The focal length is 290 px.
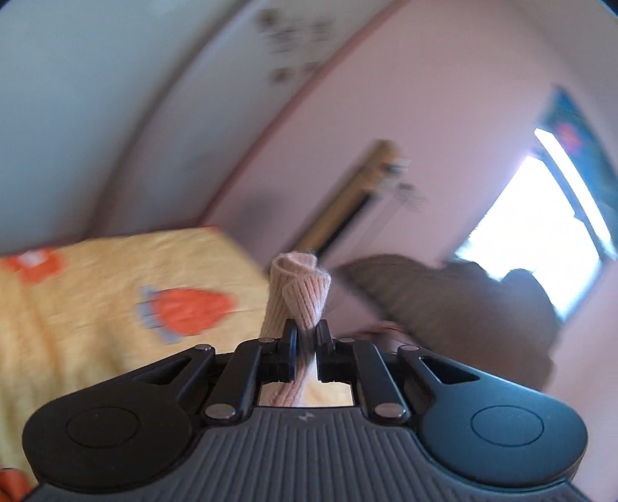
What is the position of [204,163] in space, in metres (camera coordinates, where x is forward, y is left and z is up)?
(1.093, 0.411, 0.384)

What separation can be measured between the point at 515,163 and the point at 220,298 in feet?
5.143

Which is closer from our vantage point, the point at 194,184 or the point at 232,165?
the point at 194,184

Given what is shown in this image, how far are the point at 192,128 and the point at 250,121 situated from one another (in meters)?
0.371

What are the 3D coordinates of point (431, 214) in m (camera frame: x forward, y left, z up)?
(1.328, -0.623, 0.214)

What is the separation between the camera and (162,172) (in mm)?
880

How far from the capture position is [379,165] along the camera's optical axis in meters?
0.885

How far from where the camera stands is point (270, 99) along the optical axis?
1.114m

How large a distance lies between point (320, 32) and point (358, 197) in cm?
72.5

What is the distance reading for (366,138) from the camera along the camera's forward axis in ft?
4.267

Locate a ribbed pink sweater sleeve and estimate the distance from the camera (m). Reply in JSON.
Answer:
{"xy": [299, 293], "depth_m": 0.117}

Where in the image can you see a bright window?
[540, 232]

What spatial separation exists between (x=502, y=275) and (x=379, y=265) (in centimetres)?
72.0

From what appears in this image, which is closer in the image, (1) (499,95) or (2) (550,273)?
(1) (499,95)

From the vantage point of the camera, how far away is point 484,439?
4.4 cm

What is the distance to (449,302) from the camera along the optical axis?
136.0cm

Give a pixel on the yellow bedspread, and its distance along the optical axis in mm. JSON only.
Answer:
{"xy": [96, 308], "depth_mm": 289}

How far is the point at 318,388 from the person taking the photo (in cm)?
51.9

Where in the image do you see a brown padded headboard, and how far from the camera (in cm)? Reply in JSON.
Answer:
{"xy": [443, 293], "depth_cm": 135.8}

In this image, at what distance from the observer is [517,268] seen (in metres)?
1.276

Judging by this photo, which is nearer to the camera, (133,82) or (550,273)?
(133,82)
